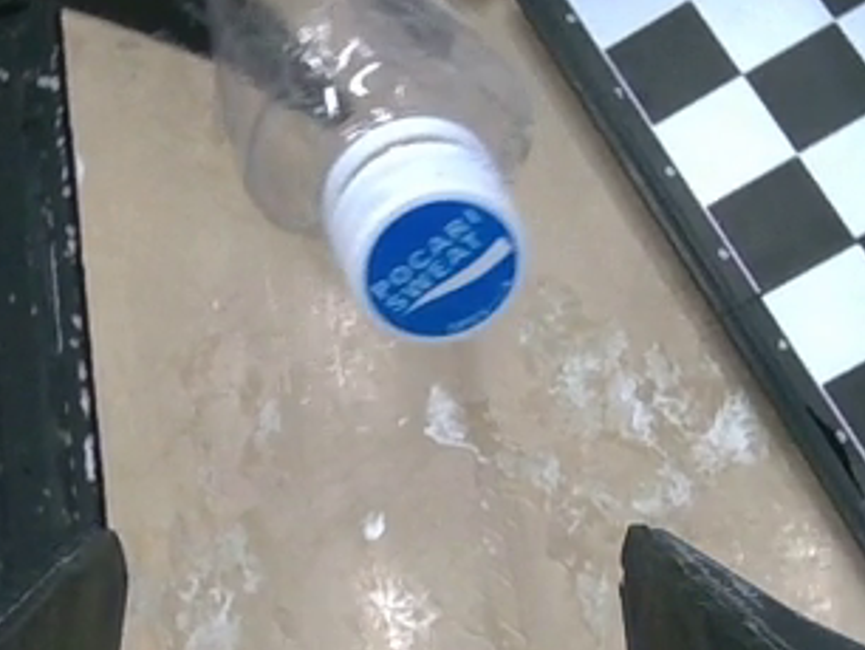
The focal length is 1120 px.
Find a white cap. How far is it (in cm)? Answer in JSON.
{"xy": [422, 221], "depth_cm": 16.7}
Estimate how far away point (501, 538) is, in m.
0.399
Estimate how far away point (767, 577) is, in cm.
37.4
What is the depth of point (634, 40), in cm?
39.8
